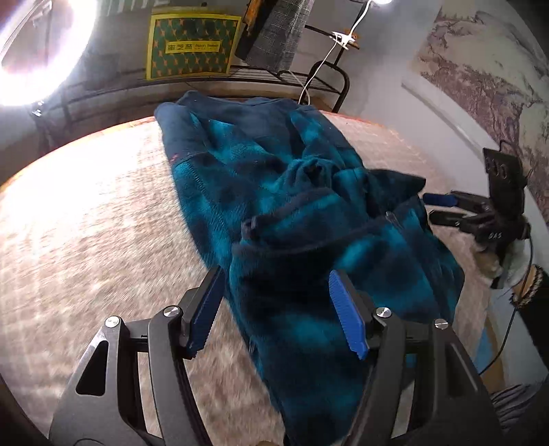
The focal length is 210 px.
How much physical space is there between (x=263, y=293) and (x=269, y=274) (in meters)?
0.014

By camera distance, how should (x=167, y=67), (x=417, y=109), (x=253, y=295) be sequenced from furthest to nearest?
(x=417, y=109)
(x=167, y=67)
(x=253, y=295)

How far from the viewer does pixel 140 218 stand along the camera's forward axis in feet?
0.594

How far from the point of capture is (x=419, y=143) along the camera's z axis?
100.8 centimetres

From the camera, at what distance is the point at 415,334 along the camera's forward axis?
0.060 m

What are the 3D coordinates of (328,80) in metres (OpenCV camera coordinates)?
(0.392, -1.019, 1.285)

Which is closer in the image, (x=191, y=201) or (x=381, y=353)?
(x=381, y=353)

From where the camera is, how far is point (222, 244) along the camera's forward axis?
0.558 feet

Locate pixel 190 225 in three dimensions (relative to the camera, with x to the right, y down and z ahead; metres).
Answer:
(-0.078, 0.007, 0.180)

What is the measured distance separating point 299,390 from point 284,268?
0.088 m

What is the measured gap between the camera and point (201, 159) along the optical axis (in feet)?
0.667

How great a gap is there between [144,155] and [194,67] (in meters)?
0.616

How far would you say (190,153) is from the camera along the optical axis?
0.673ft

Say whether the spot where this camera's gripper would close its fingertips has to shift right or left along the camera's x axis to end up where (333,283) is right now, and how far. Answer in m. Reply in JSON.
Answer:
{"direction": "right", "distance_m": 0.031}

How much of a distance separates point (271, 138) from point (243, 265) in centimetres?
21.6

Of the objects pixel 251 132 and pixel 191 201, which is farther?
pixel 251 132

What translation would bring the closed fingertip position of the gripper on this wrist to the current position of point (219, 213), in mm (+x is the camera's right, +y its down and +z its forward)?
(-49, -38, 49)

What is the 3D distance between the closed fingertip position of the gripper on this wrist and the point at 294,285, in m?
0.021

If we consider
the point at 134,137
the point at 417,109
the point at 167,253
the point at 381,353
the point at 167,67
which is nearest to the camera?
the point at 381,353

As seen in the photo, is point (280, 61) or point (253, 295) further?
point (280, 61)

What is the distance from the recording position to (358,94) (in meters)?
1.287

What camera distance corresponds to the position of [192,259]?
0.178m

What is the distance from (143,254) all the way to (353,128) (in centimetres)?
54.2

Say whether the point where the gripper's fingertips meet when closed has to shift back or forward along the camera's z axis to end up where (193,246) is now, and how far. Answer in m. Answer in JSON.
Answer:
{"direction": "forward", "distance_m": 0.054}

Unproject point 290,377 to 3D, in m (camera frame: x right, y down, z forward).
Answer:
(0.010, 0.104, 0.106)

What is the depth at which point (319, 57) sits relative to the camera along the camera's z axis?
1.165 meters

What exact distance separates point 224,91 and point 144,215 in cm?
112.7
